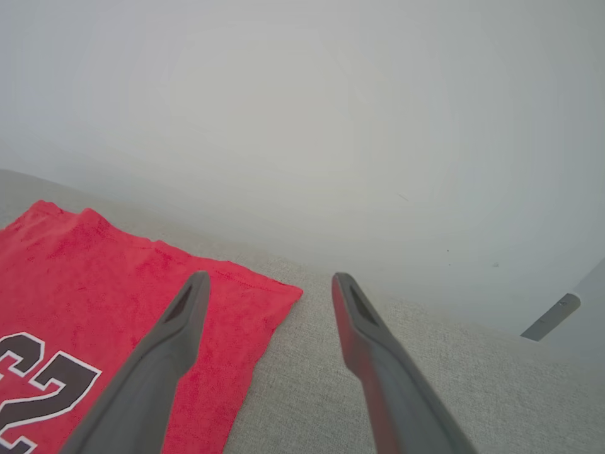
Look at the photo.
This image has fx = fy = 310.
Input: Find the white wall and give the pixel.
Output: column 268, row 127
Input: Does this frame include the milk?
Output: no
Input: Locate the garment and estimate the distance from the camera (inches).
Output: column 52, row 271, 11.0 inches
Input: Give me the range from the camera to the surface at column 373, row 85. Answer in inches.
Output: 14.9 inches
